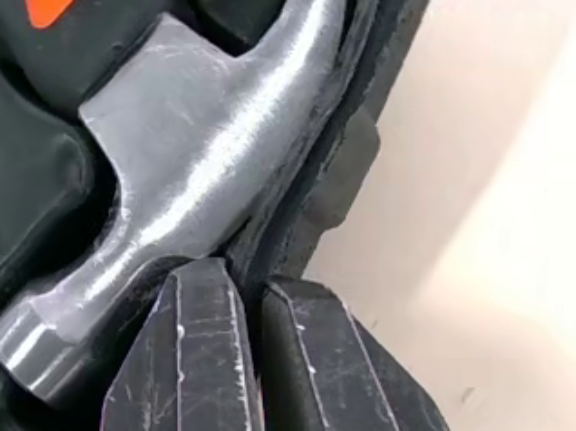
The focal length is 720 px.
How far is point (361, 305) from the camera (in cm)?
13.7
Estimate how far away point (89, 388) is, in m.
0.11
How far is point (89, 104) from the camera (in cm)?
11.0
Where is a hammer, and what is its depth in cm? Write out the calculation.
Location: (194, 125)
Endpoints: (126, 62), (264, 184)
Size in pixels = sqrt((264 - 126)^2 + (184 - 62)^2) = 184 px
True size: about 2.8 cm
Distance from the camera = focal length * true size / size in pixels = 720 * 2.8 / 184 = 11.0 cm
